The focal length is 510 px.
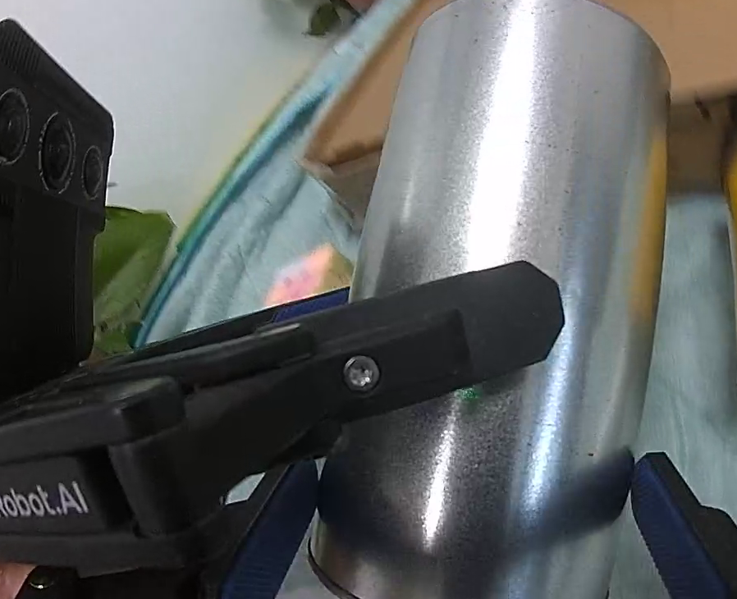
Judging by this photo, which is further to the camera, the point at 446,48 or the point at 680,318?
the point at 680,318

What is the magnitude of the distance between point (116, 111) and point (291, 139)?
0.392 meters

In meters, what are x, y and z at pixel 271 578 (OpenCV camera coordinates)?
(-0.020, 0.051, 0.083)

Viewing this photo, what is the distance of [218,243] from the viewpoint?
21.27 inches

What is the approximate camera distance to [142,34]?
764 mm

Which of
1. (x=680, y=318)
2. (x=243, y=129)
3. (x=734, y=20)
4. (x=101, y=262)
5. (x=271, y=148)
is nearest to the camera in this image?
(x=680, y=318)

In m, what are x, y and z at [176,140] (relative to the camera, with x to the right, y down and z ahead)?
(-0.363, -0.287, 0.851)

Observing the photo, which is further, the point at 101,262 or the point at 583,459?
the point at 101,262

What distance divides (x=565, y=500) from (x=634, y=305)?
4.4 centimetres

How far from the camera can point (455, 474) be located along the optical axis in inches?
3.53

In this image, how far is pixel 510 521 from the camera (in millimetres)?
87

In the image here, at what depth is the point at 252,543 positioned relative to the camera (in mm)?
78

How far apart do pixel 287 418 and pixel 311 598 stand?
0.184m

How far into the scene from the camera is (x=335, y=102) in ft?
1.396

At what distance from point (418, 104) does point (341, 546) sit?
0.326ft

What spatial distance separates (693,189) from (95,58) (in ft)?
2.954

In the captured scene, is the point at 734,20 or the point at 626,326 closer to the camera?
the point at 626,326

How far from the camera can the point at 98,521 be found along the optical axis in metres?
0.053

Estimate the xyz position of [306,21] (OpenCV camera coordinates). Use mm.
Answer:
(-165, -614, 1002)

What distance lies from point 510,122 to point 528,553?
0.283 feet

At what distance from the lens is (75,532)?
0.175ft

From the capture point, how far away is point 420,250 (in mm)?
100

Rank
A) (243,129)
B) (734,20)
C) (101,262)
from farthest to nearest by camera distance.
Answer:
(243,129) → (101,262) → (734,20)
